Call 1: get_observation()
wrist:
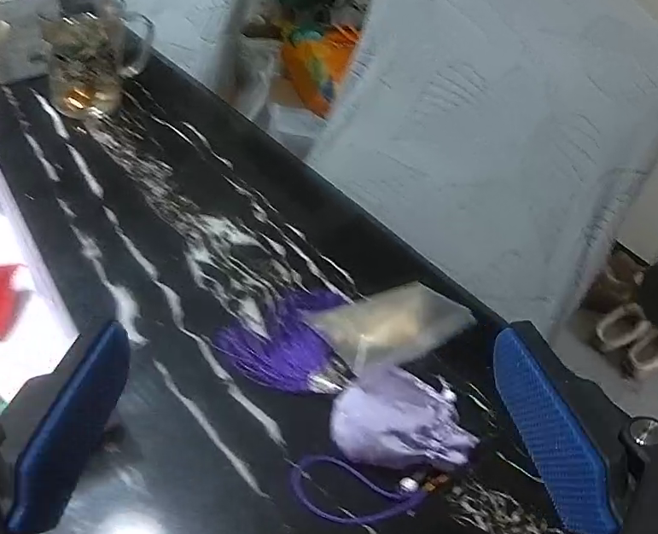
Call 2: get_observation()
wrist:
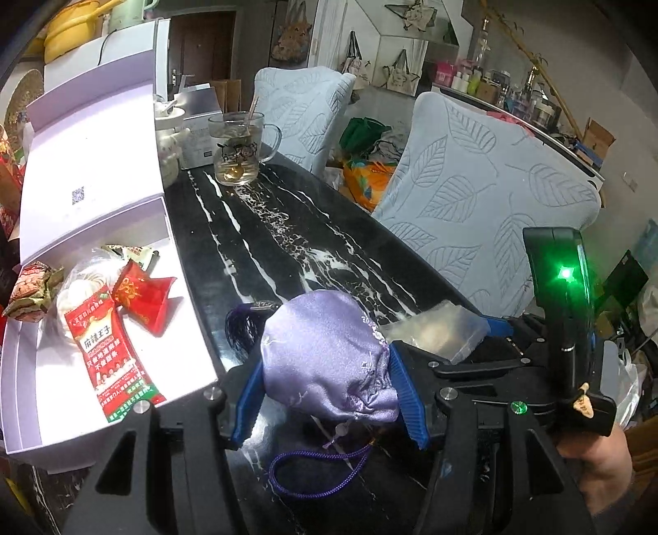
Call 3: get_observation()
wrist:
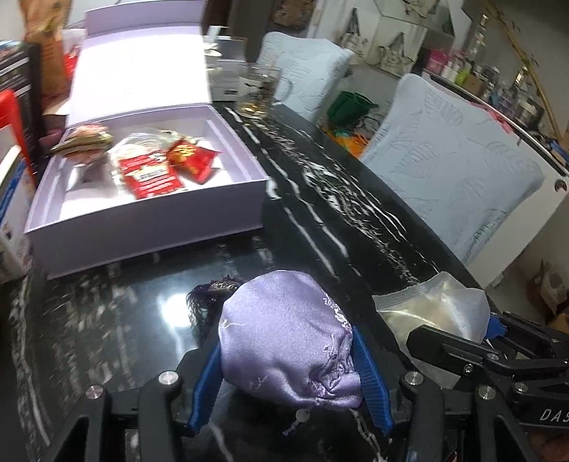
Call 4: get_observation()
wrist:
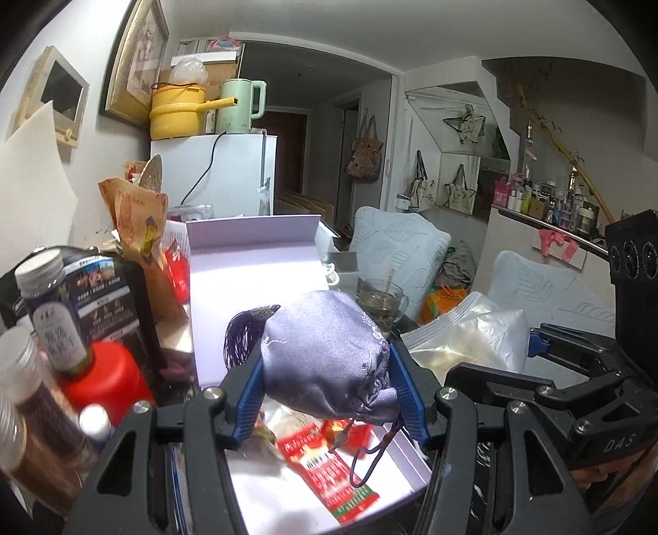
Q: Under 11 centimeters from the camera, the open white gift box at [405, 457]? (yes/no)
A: No
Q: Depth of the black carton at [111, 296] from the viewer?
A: Depth: 23.1 centimeters.
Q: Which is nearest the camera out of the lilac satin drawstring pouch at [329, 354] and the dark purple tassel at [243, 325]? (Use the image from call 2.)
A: The lilac satin drawstring pouch is in front.
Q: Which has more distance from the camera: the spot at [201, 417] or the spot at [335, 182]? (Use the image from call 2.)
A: My answer is the spot at [335, 182].
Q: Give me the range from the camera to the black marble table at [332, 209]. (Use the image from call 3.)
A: 31.9 centimeters or so.
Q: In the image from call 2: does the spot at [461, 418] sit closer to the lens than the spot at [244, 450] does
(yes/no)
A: Yes
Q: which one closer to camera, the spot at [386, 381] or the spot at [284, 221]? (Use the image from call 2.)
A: That would be the spot at [386, 381].
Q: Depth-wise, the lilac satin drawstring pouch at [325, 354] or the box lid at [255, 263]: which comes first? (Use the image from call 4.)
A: The lilac satin drawstring pouch is in front.
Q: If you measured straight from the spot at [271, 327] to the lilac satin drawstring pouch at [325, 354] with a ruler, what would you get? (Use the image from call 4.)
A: Roughly 2.7 centimeters.
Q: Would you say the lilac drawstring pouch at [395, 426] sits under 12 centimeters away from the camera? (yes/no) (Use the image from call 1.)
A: No
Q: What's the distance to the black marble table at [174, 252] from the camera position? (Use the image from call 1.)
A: The camera is 36.7 centimeters from the black marble table at [174, 252].
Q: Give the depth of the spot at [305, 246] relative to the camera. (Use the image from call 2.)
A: Its depth is about 28.0 centimeters.
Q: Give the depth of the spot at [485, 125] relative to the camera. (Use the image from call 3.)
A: The camera is 47.4 centimeters from the spot at [485, 125].
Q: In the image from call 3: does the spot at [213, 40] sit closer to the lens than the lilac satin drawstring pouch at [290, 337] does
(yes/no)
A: No
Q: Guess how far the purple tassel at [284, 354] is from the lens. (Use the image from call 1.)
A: The camera is 32.5 centimeters from the purple tassel at [284, 354].
